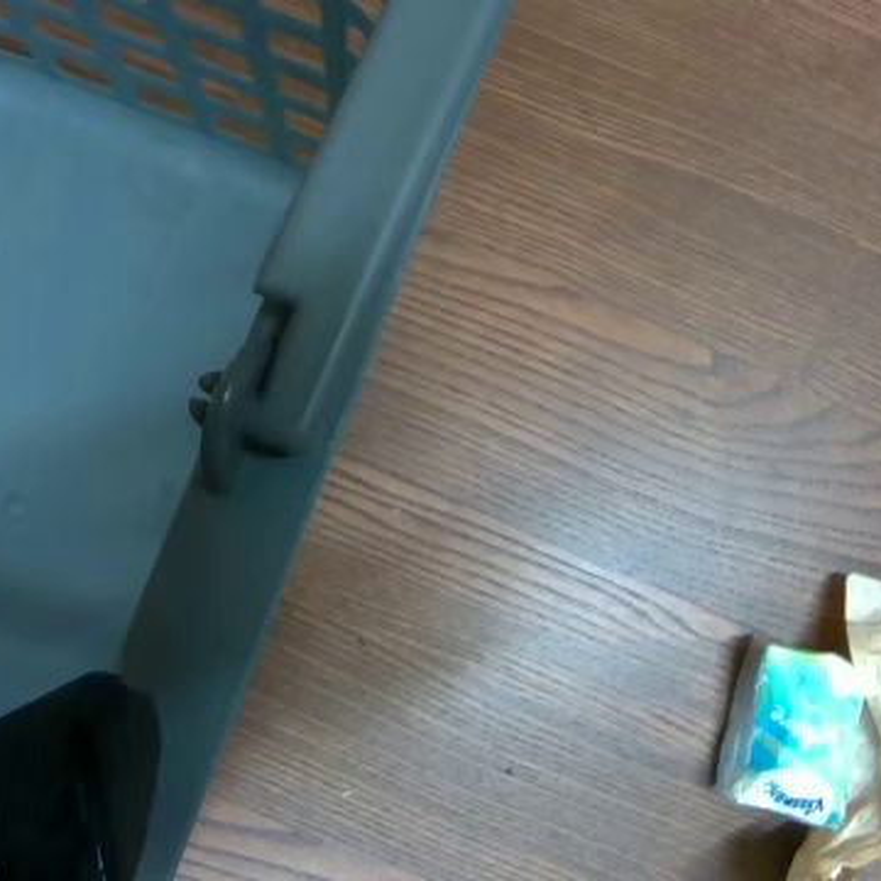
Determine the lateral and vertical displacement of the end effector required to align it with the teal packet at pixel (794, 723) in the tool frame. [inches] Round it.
5 in to the right, 8 in down.

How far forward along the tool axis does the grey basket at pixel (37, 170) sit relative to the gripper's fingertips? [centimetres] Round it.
29 cm.

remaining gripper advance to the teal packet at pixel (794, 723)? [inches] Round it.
8 in.

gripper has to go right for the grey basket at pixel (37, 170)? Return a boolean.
False

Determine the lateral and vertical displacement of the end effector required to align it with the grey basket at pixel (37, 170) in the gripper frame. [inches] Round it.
8 in to the left, 1 in up.

